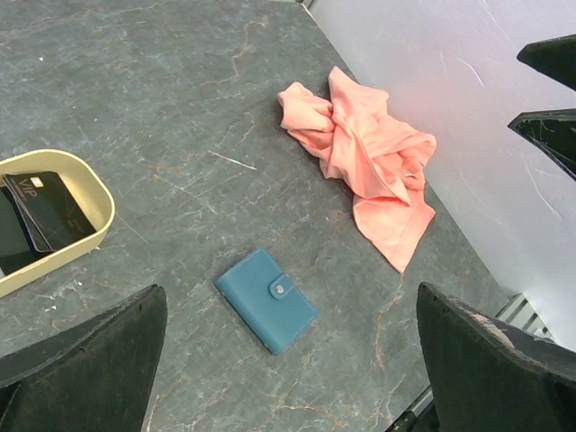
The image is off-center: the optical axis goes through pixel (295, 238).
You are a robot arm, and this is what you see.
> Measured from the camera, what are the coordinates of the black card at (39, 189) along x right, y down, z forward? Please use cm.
(-24.4, -4.7, 41.0)
